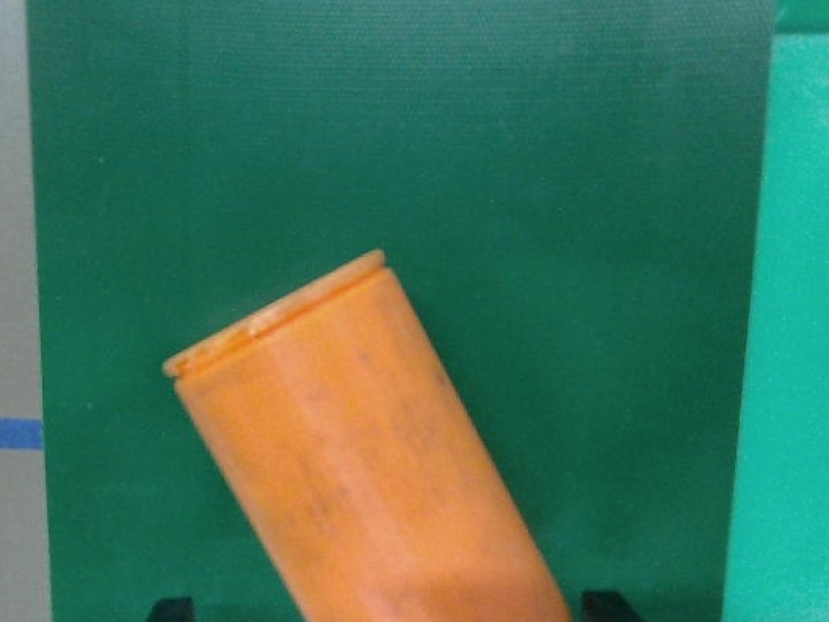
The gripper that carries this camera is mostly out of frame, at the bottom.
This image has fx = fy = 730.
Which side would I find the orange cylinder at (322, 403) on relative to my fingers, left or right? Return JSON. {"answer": "left"}
